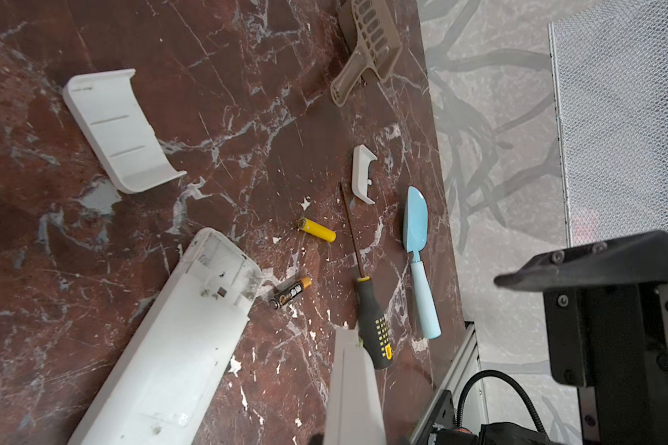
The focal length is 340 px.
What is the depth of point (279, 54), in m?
0.295
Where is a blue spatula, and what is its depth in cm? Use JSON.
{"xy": [414, 219], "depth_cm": 47.2}
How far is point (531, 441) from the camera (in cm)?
41.6
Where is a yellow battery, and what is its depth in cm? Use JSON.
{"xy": [306, 226], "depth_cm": 29.7}
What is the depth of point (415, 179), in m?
0.534
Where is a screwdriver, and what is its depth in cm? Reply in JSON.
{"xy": [373, 329], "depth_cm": 35.8}
